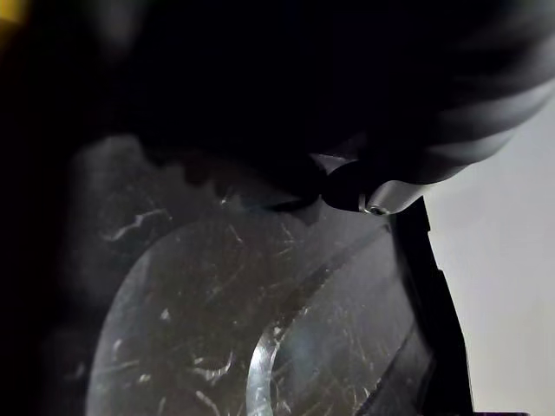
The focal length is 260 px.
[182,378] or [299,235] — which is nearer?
[182,378]

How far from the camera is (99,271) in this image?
0.244 ft

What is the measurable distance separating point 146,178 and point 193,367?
0.207ft

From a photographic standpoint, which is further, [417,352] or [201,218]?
[417,352]

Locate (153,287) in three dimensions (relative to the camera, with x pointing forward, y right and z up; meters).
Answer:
(0.082, -0.041, -0.022)

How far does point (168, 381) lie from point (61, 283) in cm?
4.2

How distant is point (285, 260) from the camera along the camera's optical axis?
10.6 centimetres

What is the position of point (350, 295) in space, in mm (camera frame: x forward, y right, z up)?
(131, 33, -39)

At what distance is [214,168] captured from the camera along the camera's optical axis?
0.095m

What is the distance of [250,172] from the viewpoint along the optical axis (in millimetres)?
102

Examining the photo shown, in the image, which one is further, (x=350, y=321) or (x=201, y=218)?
(x=350, y=321)

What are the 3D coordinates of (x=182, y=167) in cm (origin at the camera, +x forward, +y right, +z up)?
(8.9, -3.5, 1.7)

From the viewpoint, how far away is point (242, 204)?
0.321 feet

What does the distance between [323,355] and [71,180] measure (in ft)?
0.370

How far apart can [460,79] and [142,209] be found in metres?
0.087

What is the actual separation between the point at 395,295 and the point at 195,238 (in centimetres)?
12.9

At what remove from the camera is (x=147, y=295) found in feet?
0.264

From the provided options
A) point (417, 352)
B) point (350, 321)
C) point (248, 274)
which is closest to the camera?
point (248, 274)

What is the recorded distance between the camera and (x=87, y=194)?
0.074 metres

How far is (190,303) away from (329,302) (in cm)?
6.2

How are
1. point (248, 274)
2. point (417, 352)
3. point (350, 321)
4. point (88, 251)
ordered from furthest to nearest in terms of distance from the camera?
point (417, 352), point (350, 321), point (248, 274), point (88, 251)

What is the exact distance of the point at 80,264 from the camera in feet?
0.235

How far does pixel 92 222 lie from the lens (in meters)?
0.074
